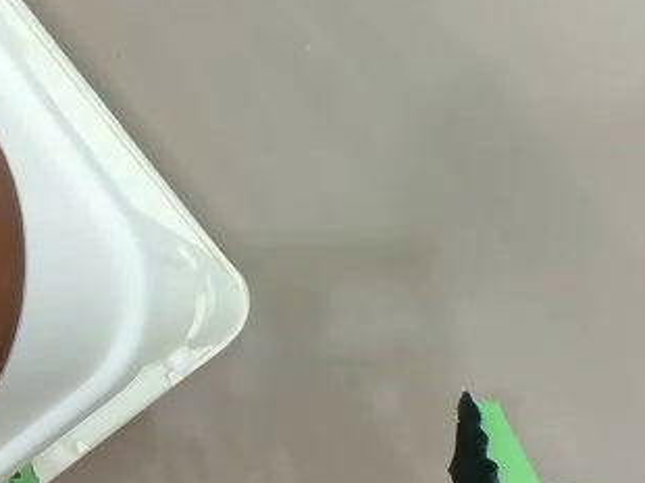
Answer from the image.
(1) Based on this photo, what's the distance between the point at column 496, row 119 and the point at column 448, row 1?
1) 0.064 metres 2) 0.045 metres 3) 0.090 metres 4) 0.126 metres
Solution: 2
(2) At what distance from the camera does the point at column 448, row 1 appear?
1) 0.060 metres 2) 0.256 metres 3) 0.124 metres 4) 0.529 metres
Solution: 2
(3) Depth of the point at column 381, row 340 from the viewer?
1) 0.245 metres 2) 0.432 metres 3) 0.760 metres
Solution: 1
